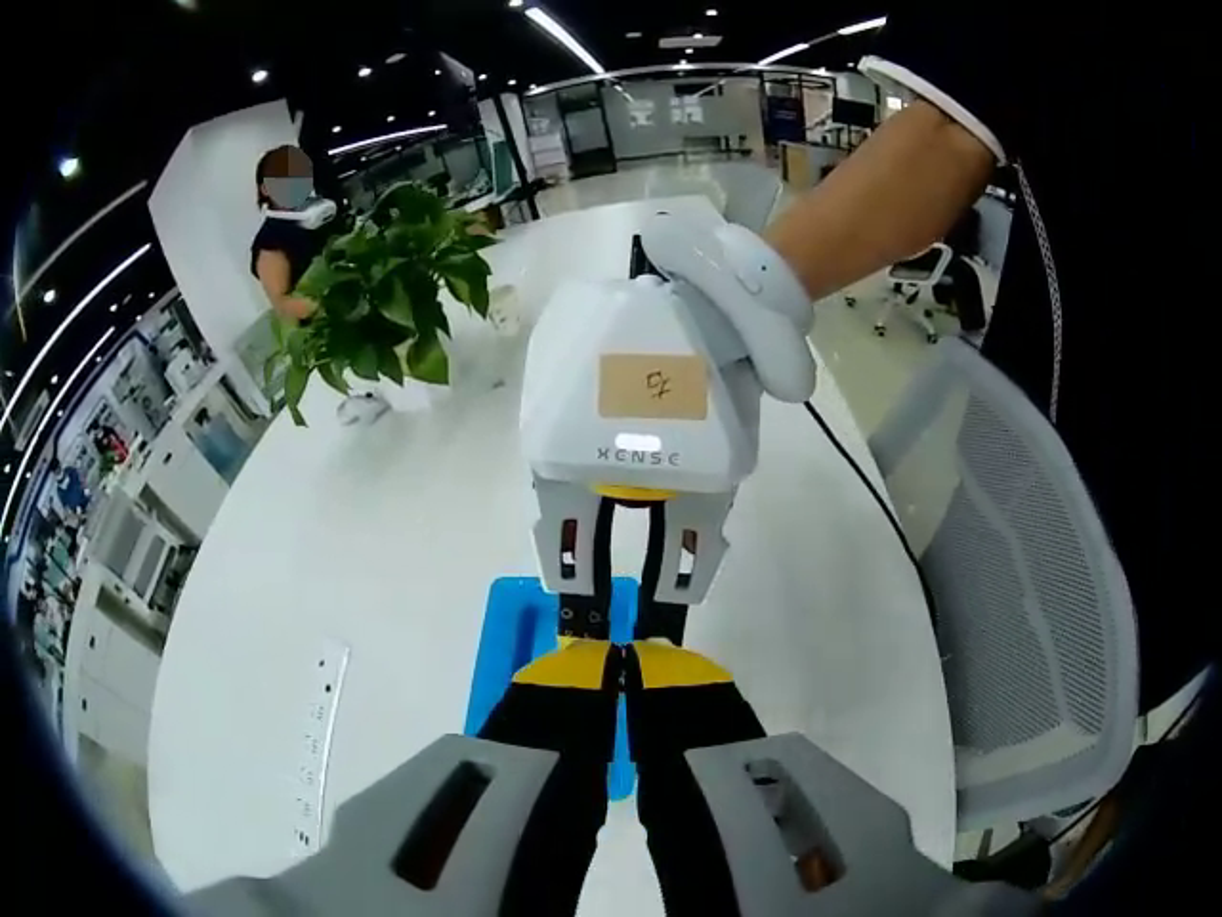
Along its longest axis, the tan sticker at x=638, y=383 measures 2.5 cm.
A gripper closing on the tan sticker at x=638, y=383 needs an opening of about 1.5 cm.
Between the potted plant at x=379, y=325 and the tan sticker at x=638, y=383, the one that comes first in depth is the tan sticker.
